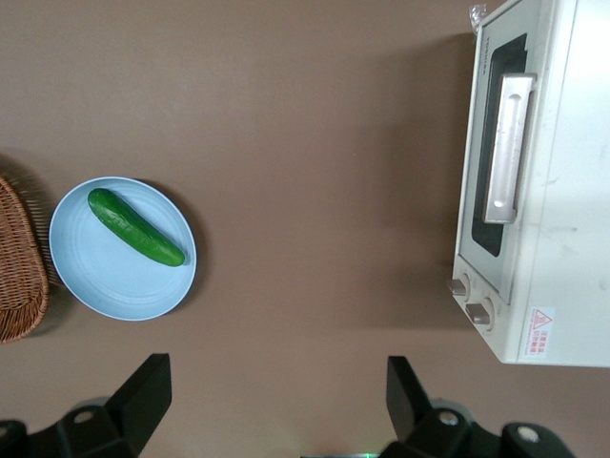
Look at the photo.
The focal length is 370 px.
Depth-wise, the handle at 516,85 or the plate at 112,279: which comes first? handle
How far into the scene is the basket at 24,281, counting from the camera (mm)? 572
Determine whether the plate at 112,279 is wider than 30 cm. No.
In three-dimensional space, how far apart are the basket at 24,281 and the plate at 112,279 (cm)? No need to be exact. 14
